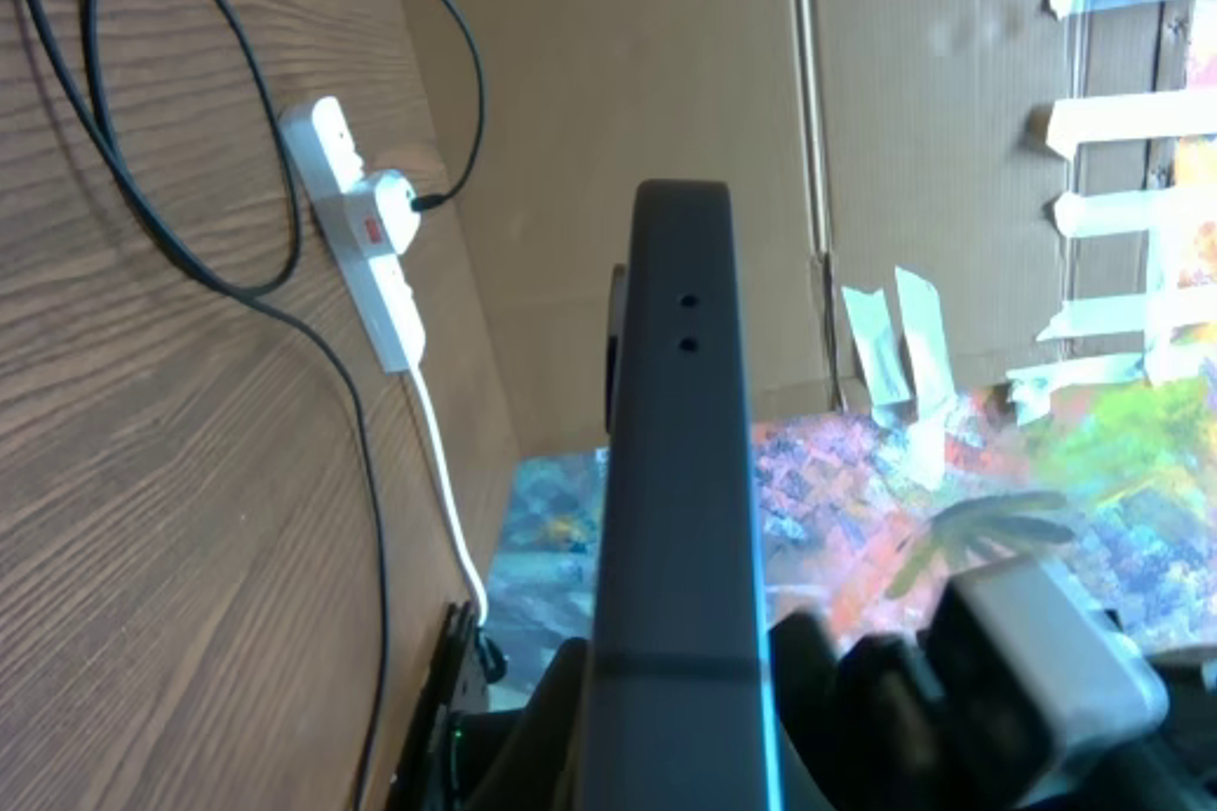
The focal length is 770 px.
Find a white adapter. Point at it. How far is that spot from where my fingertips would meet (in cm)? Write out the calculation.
Where the fingertips would meet: at (609, 676), depth ≈ 9.5 cm
White adapter: at (362, 203), depth ≈ 51.8 cm
Ahead = object depth − fingertip depth = 51.8 − 9.5 = 42.3 cm
Right of the fingertips ≈ -17.2 cm
Down from the fingertips ≈ -17.1 cm
Straight-line distance = √(ahead² + right² + down²) = √(42.3² + (-17.2)² + (-17.1)²) = 48.8 cm
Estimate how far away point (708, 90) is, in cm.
87.2
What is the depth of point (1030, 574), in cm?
16.7
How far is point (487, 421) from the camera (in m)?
0.903
